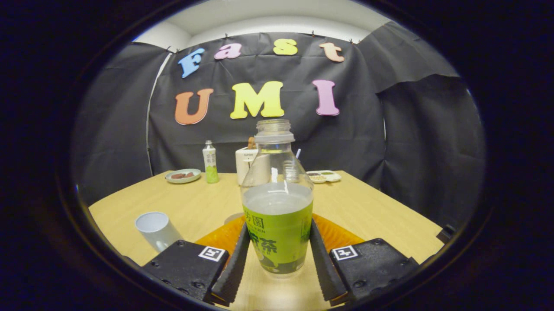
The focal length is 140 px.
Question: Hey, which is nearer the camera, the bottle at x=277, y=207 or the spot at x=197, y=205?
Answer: bottle at x=277, y=207

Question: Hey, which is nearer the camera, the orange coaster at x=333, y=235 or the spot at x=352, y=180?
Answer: orange coaster at x=333, y=235

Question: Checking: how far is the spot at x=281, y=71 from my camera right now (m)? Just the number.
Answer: 0.774

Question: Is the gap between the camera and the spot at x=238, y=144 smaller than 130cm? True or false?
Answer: true

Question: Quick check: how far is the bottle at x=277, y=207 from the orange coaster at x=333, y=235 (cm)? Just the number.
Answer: 5.6

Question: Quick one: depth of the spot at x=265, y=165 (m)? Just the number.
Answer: 0.107

